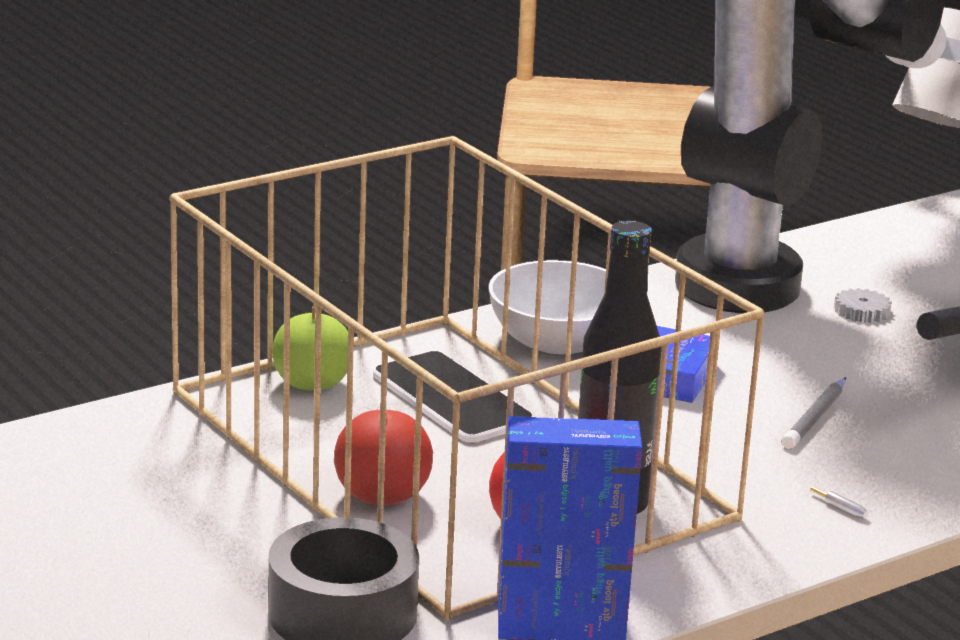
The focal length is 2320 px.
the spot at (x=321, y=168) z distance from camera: 1.95 m.
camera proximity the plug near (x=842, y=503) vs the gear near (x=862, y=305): The plug.
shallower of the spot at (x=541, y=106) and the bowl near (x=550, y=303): The bowl near (x=550, y=303).
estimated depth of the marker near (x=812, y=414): 1.95 m.
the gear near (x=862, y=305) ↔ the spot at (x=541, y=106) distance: 1.89 m.
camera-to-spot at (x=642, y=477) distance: 1.79 m.
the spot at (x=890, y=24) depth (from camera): 2.18 m.
